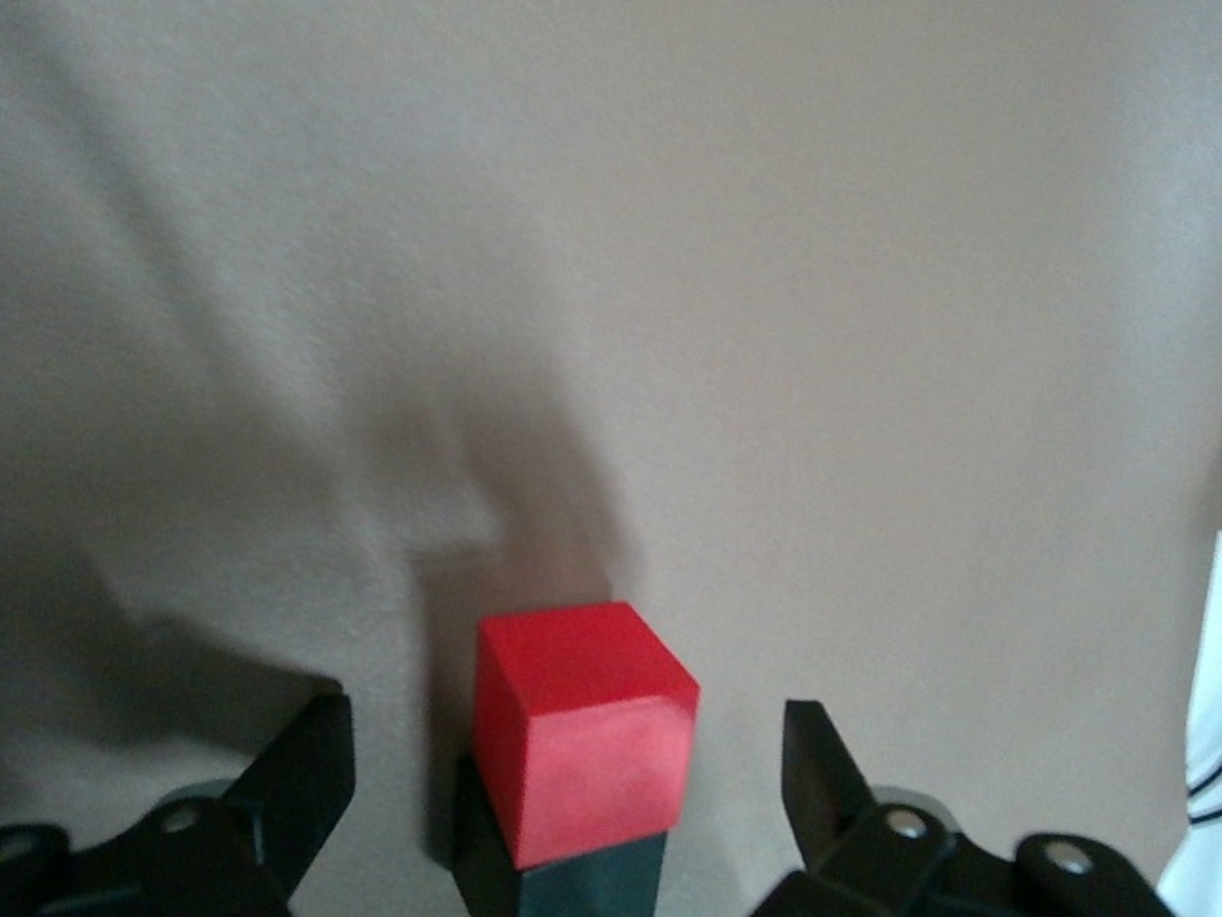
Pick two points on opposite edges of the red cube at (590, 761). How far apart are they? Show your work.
Real size ≈ 4.6 cm
Edges: (574, 609), (599, 846)
Size in the image = sqrt((599 - 574)^2 + (846 - 609)^2) = 238 px
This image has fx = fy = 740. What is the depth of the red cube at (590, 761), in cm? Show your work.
Distance = focal length * real size / size in the image = 740 * 4.6 / 238 = 14.3 cm
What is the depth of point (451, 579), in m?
0.147
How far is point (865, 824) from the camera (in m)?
0.105
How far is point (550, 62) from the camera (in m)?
0.123
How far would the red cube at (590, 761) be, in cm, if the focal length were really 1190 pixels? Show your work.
Distance = focal length * real size / size in the image = 1190 * 4.6 / 238 = 23.0 cm
